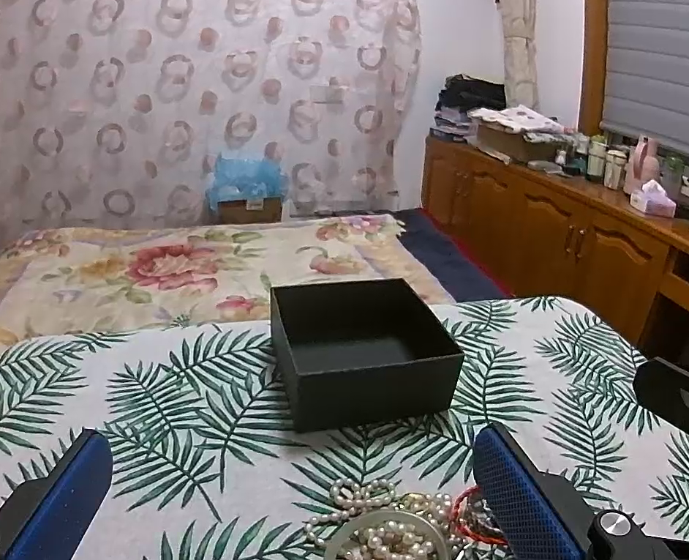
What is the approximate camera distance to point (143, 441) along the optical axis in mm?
287

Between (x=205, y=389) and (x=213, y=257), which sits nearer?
(x=205, y=389)

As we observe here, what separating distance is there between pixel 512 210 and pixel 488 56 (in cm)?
107.4

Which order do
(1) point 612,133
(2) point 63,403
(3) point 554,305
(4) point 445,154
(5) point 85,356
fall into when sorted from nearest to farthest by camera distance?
(2) point 63,403 < (5) point 85,356 < (3) point 554,305 < (1) point 612,133 < (4) point 445,154

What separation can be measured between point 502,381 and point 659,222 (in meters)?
1.23

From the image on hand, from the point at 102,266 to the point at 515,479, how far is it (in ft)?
4.26

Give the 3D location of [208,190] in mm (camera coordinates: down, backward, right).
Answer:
(-440, -2093, -652)

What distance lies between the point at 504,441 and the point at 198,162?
2163 millimetres

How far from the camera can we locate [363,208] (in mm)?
2367

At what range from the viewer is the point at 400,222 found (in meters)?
1.62

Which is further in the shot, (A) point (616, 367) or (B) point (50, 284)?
(B) point (50, 284)

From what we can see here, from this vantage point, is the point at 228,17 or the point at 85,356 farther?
the point at 228,17

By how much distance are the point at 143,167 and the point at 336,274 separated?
4.168 ft

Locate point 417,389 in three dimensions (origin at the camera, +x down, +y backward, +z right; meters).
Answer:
(0.079, -0.322, 0.054)

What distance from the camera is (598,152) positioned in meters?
1.65

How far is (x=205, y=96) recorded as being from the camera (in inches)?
75.84

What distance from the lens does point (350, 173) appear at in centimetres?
227.9

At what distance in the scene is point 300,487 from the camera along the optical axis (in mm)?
270

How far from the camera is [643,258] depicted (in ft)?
3.94

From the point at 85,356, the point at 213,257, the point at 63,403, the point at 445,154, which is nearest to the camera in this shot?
the point at 63,403

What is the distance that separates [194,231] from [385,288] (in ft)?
3.69

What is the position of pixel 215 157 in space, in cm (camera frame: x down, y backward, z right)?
(-59.9, -206.5, -61.4)

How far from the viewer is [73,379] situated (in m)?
0.34
